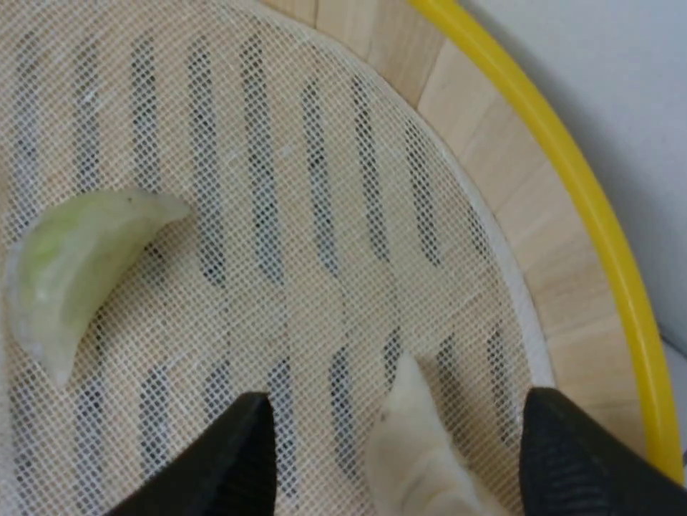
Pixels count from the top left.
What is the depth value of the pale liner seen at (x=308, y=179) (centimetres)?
That's 16.7 cm.
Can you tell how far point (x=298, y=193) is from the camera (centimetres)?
Close to 16.6 cm.
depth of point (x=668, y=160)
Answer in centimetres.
Maybe 14.5 cm.
